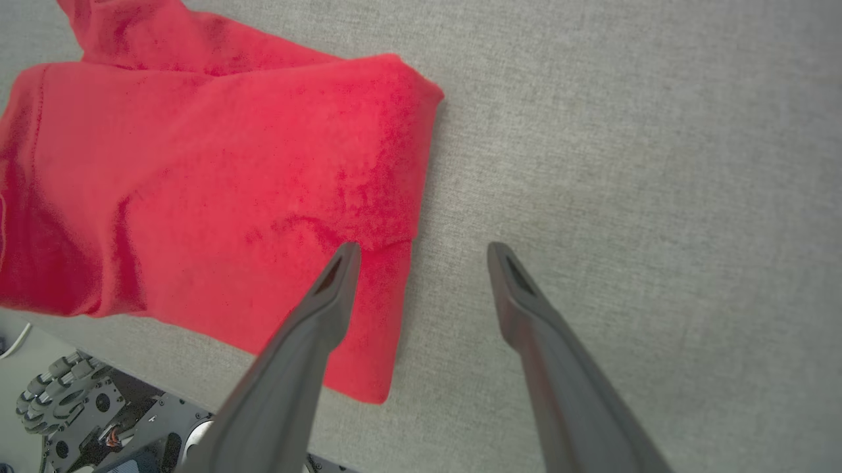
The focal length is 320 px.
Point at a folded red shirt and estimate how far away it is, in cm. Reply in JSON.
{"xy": [197, 184], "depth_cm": 13.7}
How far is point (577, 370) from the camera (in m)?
0.07
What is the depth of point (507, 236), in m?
0.15
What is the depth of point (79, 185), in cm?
15.1
